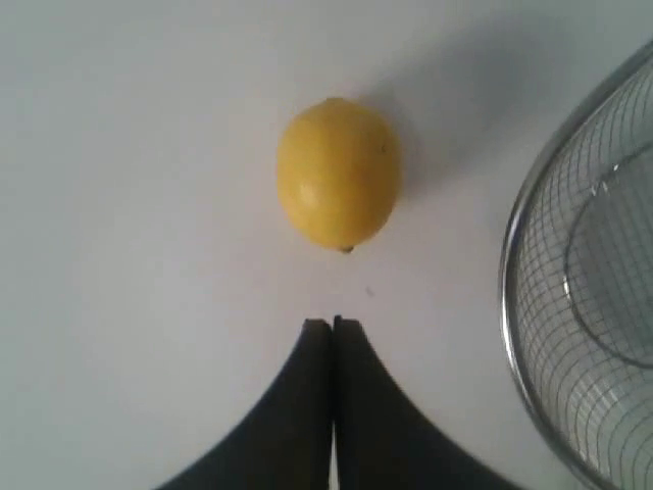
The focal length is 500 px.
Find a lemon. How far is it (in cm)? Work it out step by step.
Position in the image: (339, 174)
Edges: (339, 98), (339, 250)
Size in pixels = 250 - 98 = 152 px
Physical size ~ 6.7 cm
Distance from the camera = focal length * physical size / size in pixels = 500 * 6.7 / 152 = 22.0 cm
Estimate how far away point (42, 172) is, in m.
0.263
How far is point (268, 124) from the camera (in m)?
0.261
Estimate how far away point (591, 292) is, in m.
0.258
